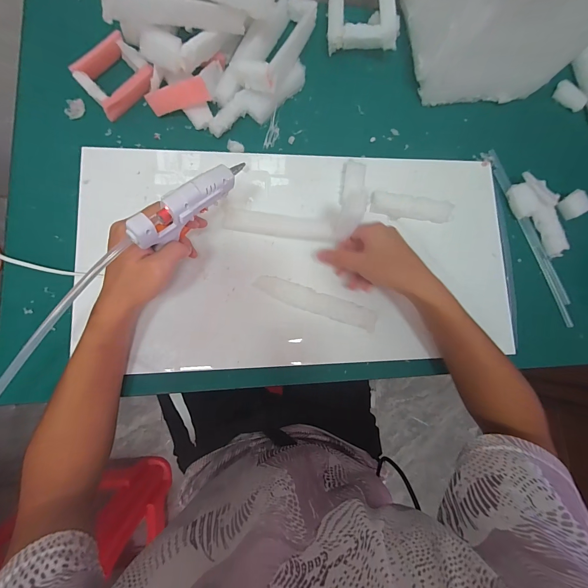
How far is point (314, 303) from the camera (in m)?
0.392
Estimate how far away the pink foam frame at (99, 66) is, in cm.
40.7
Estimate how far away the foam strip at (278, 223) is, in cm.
41.2
